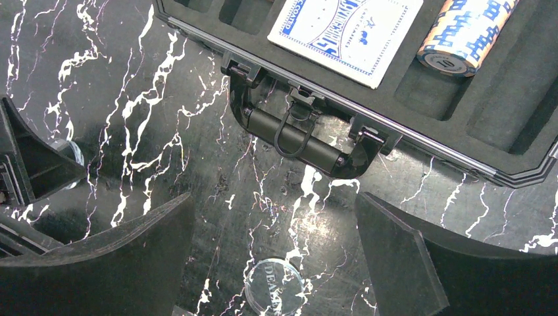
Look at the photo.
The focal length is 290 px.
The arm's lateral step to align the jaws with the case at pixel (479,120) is 15.7 cm right.
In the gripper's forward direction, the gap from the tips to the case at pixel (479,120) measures 7.3 cm.
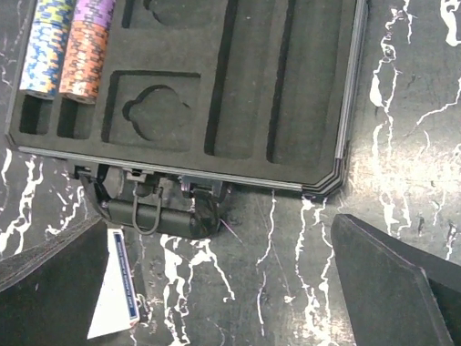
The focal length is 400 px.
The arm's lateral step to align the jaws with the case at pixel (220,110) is 0.6 cm right.
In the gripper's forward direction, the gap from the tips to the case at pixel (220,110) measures 17.2 cm.
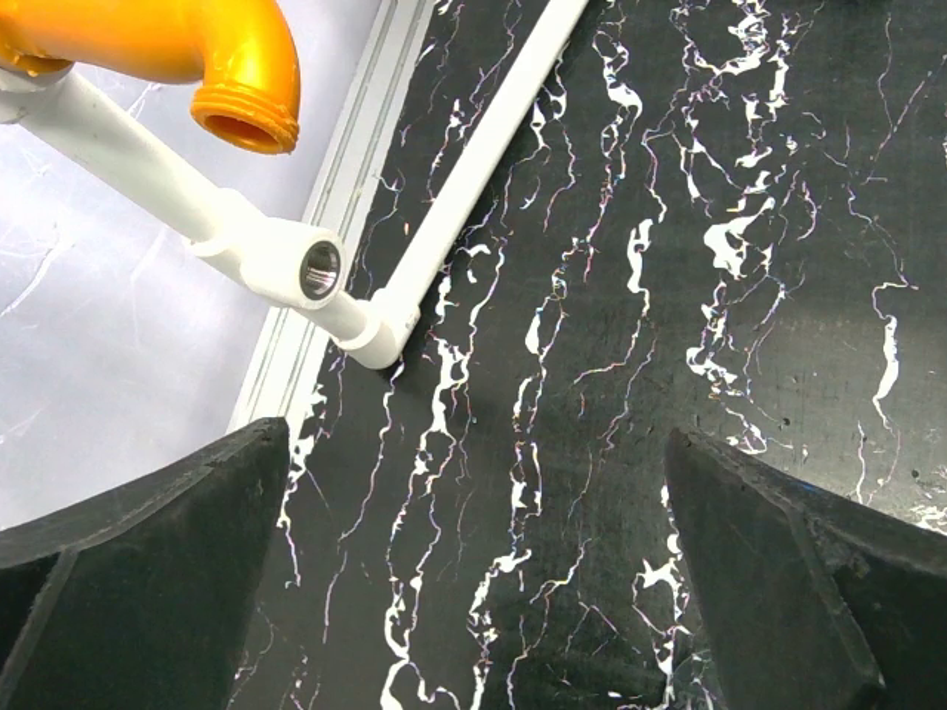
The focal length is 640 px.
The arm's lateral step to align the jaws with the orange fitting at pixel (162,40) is 6.3 cm left.
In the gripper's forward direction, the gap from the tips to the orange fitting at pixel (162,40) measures 5.0 cm.
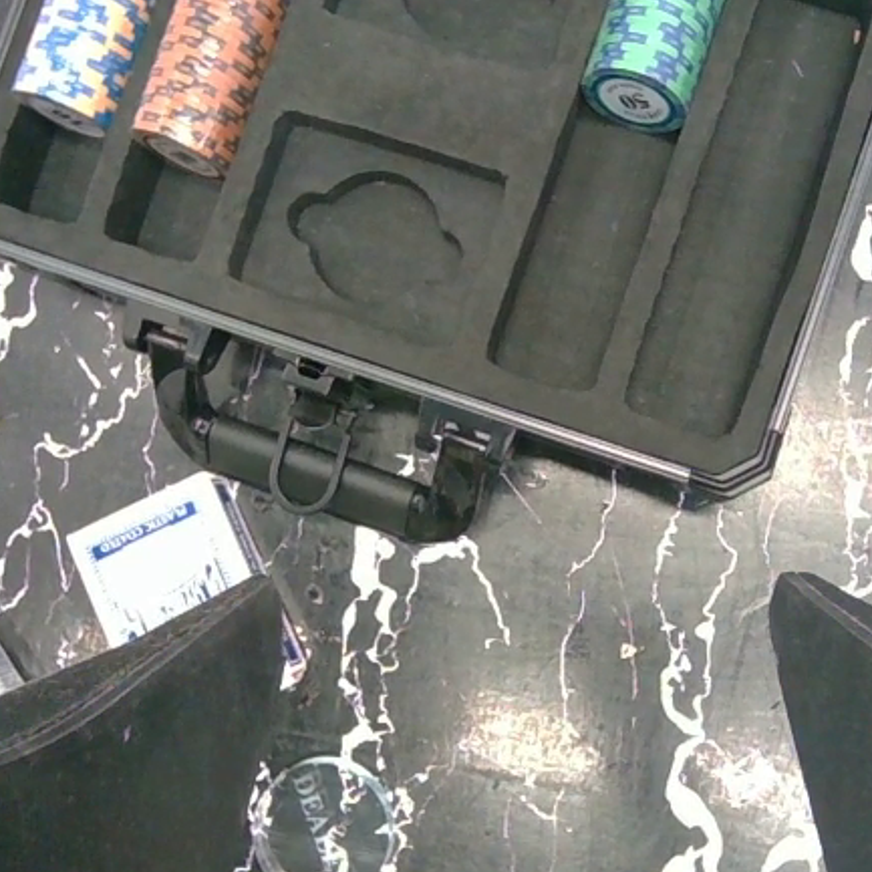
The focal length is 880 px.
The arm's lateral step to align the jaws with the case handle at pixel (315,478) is 7.8 cm left.
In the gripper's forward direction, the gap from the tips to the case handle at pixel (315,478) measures 13.9 cm.
